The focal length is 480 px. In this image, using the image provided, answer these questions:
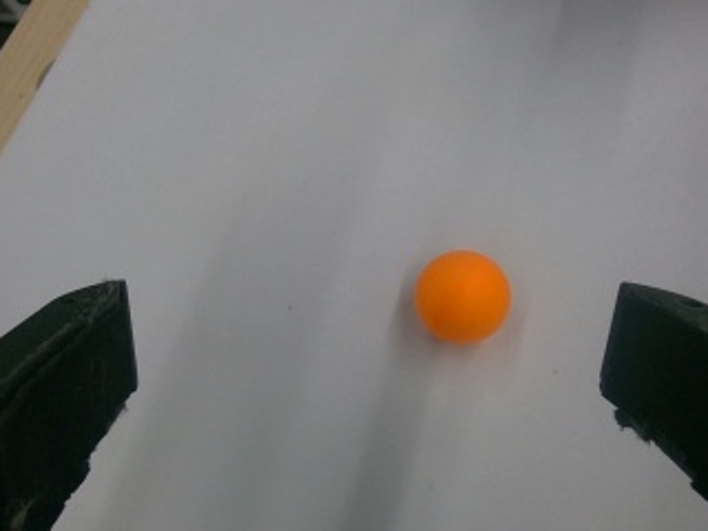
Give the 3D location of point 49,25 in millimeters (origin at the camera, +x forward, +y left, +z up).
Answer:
(387, 256, 202)

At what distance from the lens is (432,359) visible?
0.739ft

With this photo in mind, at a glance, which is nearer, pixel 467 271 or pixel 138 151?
pixel 467 271

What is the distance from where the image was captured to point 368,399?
22.3cm

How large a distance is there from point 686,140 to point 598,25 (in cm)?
8.5

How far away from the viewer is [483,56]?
28.3 cm

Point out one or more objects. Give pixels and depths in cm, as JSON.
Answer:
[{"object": "ball", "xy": [463, 295], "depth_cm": 19.6}]

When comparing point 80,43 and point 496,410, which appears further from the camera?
point 80,43

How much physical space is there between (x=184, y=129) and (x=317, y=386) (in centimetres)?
18.7

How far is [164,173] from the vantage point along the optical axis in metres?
0.29

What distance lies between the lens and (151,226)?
279 mm

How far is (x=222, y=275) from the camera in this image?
0.26 metres

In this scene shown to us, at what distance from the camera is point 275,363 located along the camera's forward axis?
0.775 ft

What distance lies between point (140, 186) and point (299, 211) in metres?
0.11

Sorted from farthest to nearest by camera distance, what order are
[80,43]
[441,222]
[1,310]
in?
[80,43], [1,310], [441,222]

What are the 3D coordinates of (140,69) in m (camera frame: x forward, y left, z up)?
(0.330, 0.151, 0.139)

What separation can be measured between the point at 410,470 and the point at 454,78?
0.696ft

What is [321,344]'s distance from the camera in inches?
9.30
